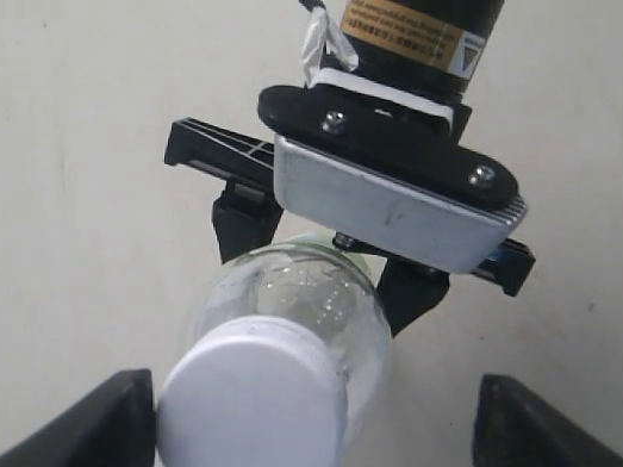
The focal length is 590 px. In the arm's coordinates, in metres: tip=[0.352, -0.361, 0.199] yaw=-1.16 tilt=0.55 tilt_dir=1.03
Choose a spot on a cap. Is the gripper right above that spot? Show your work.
Cap: pixel (251, 417)
Going straight down, the gripper lands at: (322, 415)
Error right in the picture ~ -0.012 m
Error up in the picture ~ 0.000 m
Picture right, in the arm's axes = (cos(yaw), sin(yaw)) = (cos(-1.16), sin(-1.16)) = (0.399, -0.917)
Picture up, in the arm's axes = (-sin(yaw), cos(yaw)) = (0.917, 0.399)
Move = error right * picture right + error up * picture up = -0.012 * (0.399, -0.917) + 0.000 * (0.917, 0.399) = (-0.005, 0.011) m
Goal = tip + move = (0.352, -0.361) + (-0.005, 0.011) = (0.347, -0.350) m
Length of the move = sqrt((-0.005)**2 + 0.011**2) = 0.012 m
Lined up (within 0.02 m)? 0.012 < 0.02, so yes
